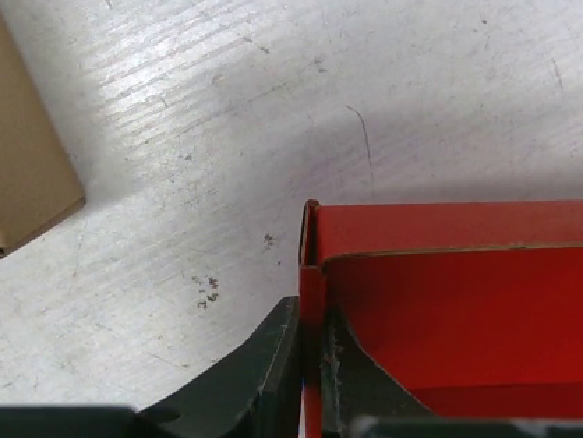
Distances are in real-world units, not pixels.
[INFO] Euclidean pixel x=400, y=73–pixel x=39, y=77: 4.2 inches
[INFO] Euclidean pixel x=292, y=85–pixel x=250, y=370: 4.1 inches
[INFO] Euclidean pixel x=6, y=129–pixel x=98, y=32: 1.8 inches
